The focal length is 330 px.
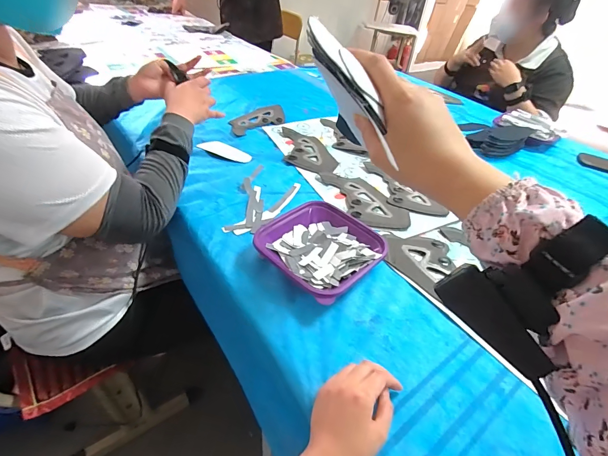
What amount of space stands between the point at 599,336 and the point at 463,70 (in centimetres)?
127.2

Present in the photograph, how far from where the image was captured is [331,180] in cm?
71.2

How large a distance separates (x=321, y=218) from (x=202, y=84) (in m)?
0.365

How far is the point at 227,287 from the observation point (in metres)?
0.505

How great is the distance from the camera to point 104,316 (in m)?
0.588

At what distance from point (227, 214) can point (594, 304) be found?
539 mm

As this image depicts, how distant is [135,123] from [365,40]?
1.830 meters

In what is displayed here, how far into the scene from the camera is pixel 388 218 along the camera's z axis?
0.634 metres

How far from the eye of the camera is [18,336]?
552mm

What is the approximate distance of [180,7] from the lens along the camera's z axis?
1386 millimetres

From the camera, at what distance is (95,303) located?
0.577 m

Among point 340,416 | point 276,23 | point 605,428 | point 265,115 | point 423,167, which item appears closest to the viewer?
point 605,428

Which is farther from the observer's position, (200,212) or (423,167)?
(200,212)

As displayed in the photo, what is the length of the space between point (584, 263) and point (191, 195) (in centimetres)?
59.9

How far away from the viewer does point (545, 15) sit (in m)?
0.953

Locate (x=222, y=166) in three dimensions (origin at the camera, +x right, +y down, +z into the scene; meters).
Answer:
(-0.179, -0.136, 0.722)

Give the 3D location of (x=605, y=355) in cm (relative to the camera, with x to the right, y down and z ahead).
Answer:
(14.7, 6.2, 16.1)

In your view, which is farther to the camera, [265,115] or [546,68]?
[546,68]

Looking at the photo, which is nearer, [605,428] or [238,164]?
[605,428]

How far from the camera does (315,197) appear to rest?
0.671 metres

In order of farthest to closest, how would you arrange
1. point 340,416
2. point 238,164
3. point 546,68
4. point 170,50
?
point 170,50
point 546,68
point 238,164
point 340,416

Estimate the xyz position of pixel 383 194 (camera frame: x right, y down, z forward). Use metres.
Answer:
(0.165, -0.069, 0.682)

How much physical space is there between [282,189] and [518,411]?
51.1 cm
